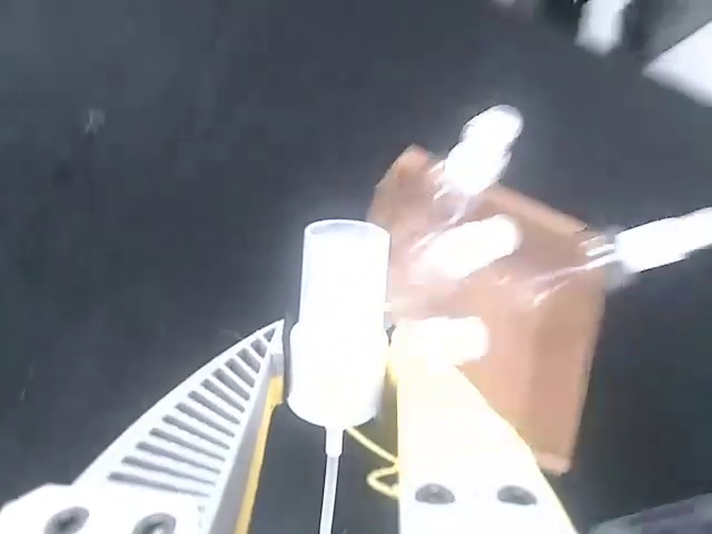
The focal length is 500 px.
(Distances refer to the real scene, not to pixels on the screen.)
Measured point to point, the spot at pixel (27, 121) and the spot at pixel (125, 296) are 14cm apart.
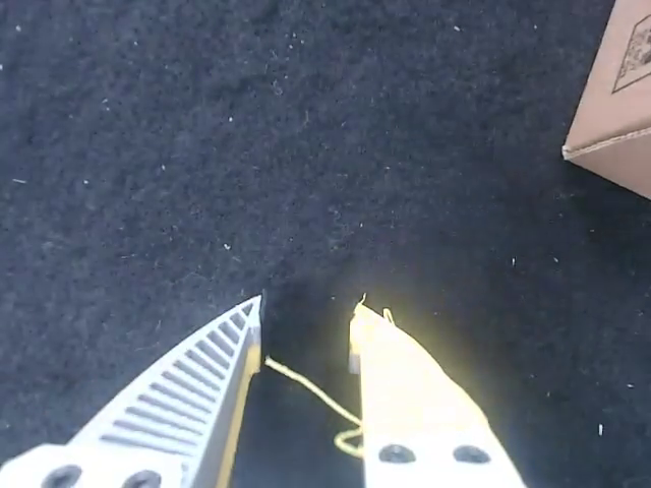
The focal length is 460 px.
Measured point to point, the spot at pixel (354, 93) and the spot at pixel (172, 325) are 9cm apart.
